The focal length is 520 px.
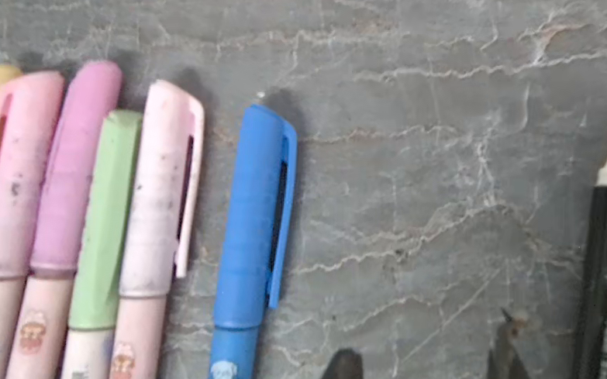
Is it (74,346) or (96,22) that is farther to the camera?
(96,22)

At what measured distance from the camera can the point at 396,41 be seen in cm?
16.6

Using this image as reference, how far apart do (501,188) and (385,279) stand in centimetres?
4.3

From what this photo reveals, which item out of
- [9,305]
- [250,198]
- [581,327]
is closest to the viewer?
[581,327]

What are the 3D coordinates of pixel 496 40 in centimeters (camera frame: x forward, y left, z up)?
(15.7, -6.3, 4.5)

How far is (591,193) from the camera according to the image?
14.6 centimetres

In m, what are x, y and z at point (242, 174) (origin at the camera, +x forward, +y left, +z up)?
(0.161, 0.016, 0.005)

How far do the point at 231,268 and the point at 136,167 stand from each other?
4.2cm

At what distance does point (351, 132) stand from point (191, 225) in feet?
0.185

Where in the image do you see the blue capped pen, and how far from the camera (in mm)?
(252, 213), 160 mm

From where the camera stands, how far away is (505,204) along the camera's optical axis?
152 mm

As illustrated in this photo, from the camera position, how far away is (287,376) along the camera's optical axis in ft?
0.544

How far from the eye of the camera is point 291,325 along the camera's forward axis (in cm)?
16.7

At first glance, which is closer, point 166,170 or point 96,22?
point 166,170

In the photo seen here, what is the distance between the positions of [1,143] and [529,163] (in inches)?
6.38

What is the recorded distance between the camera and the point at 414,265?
15.8cm

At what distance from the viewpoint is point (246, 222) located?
16.0 cm

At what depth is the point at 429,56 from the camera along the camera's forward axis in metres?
0.162
